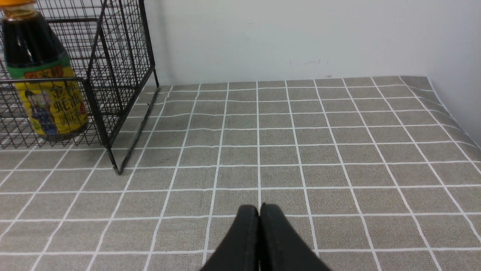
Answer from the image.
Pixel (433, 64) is 0.020 meters above the work surface.
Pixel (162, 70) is 0.024 meters above the work surface.
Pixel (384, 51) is 0.045 meters above the work surface.
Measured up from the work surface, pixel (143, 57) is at 0.059 meters.
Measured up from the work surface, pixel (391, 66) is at 0.018 meters.
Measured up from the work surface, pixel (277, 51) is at 0.051 meters.
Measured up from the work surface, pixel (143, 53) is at 0.064 meters.
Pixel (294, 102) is 0.000 meters above the work surface.
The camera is 0.251 meters above the work surface.
